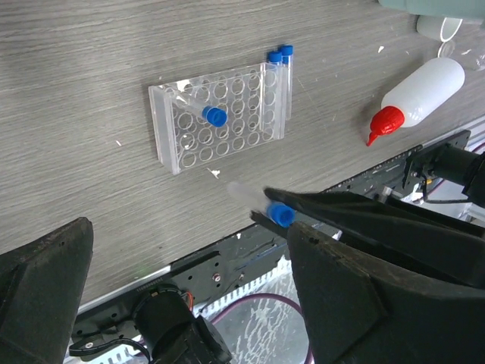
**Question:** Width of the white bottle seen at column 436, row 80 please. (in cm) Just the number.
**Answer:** 6

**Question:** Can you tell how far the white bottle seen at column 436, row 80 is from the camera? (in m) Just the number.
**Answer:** 0.44

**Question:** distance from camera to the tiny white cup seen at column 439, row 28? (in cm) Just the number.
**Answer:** 41

